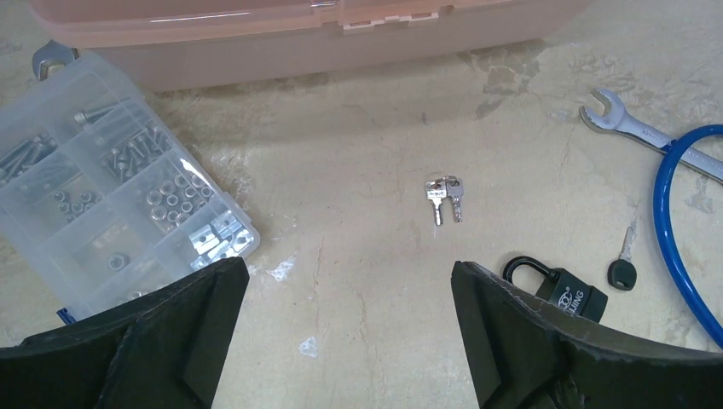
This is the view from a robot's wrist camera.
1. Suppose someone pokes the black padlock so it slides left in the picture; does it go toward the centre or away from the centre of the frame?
toward the centre
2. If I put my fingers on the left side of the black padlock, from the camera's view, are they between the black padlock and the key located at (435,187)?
yes
